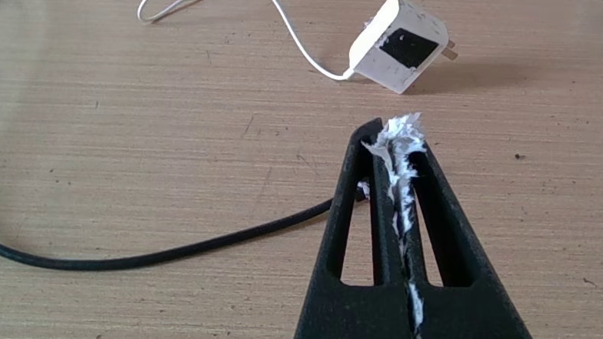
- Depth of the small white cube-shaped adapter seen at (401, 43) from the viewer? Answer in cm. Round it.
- That's 33cm.
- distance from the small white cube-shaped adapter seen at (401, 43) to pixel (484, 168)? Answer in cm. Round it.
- Around 10cm, point to point.
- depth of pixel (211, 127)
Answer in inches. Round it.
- The camera is 14in from pixel (211, 127).
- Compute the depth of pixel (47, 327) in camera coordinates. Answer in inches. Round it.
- About 10in from the camera.
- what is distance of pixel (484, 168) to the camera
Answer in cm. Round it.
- It's about 31cm away.
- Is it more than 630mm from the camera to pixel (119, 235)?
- nope
